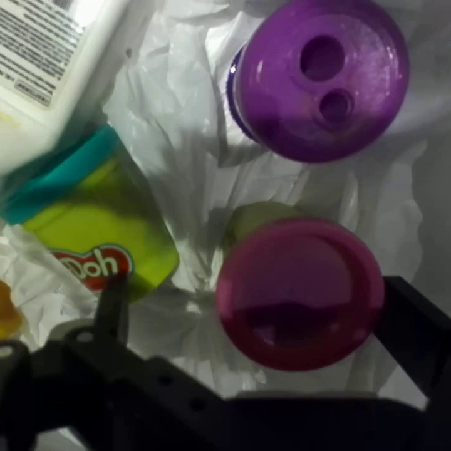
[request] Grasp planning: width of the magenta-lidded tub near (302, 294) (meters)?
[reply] 0.05 meters.
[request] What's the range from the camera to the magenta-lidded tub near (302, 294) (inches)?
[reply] 6 inches.
